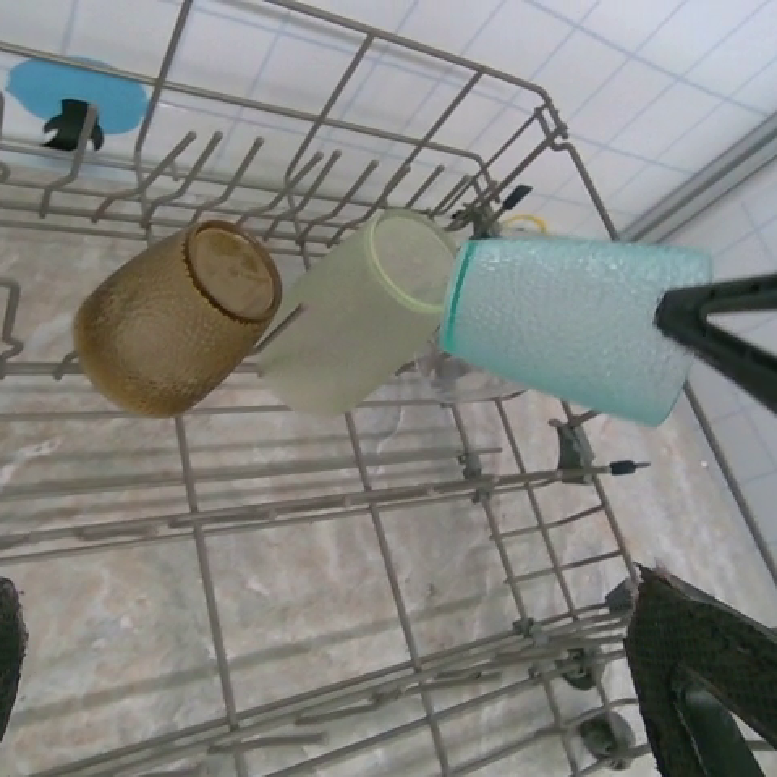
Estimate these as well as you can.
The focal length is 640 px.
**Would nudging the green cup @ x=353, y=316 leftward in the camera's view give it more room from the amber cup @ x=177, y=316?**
No

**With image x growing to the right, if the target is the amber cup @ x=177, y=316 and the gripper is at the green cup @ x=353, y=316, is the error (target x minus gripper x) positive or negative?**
Negative

